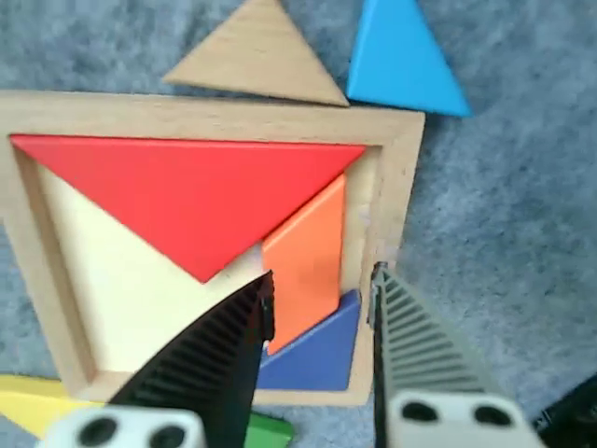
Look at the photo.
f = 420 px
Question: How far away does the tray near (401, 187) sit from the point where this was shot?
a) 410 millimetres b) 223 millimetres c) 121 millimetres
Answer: c

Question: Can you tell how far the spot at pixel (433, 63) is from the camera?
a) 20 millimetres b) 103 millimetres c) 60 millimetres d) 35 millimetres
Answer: b

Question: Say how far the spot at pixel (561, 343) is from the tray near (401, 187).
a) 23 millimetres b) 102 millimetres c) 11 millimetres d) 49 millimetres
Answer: b

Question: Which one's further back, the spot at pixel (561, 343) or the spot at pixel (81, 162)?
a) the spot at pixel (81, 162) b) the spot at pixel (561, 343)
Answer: b

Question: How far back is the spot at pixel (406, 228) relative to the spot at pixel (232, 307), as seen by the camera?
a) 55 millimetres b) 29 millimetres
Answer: b

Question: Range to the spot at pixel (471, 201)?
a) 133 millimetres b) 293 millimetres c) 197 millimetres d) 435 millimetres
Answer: a

